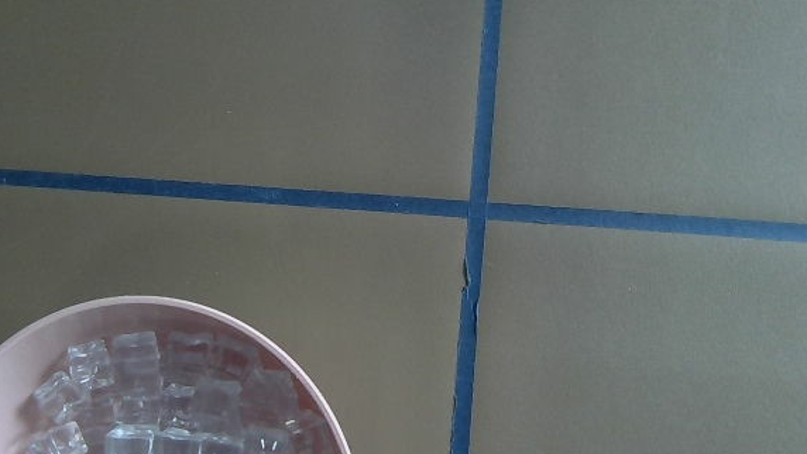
- the ice cube at (59, 398) width (real) (centimeters): 2.2
